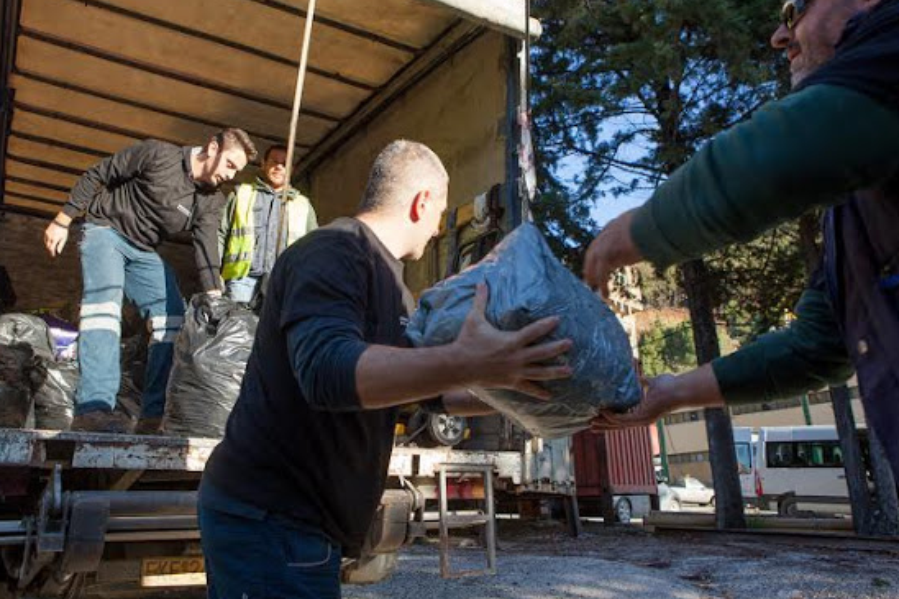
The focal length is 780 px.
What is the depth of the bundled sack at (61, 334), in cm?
491.8
